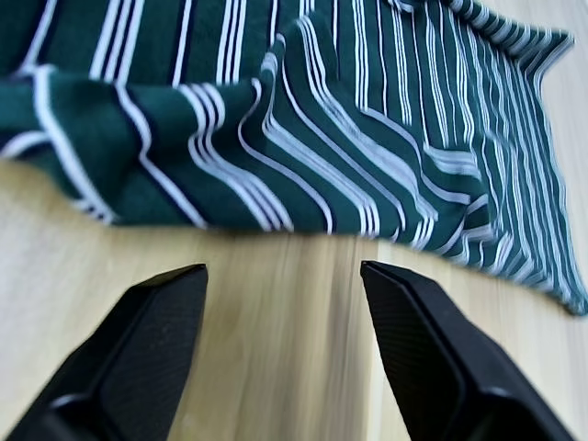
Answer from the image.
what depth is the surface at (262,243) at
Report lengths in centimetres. 13
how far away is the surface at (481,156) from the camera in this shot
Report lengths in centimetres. 21
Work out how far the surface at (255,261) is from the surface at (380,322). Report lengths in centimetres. 6
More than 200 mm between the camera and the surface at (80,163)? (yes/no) No
